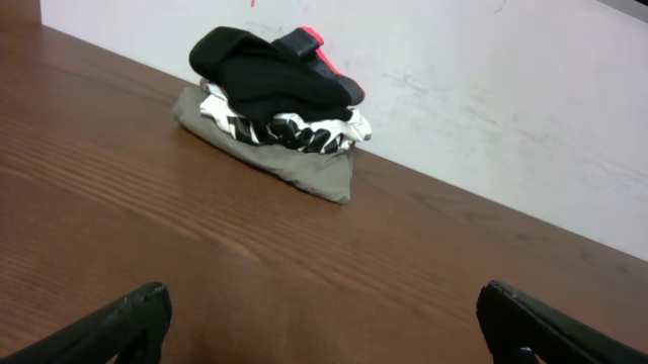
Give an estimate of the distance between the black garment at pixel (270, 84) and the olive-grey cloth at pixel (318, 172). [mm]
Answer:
127 mm
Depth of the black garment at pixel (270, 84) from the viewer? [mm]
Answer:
414 mm
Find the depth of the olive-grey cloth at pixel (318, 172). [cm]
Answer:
43.4 cm
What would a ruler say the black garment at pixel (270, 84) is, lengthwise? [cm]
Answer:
19.3 cm
